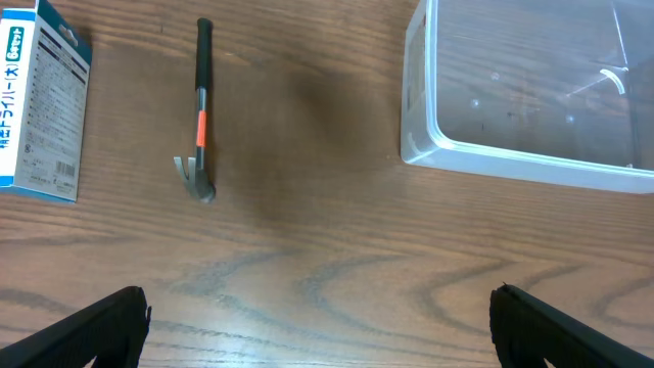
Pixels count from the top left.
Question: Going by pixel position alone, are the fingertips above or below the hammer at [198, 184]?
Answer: below

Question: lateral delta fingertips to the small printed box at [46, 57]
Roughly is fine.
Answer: left by 217 millimetres

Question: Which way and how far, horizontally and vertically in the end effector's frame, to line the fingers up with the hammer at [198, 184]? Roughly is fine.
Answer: left by 115 millimetres and down by 57 millimetres

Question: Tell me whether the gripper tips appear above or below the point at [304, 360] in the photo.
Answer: above

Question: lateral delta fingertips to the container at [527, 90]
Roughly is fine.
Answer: right by 231 millimetres

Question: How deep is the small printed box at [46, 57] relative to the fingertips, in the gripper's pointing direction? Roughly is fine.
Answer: ~197 millimetres

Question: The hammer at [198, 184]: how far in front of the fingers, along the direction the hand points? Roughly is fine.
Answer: ~192 millimetres

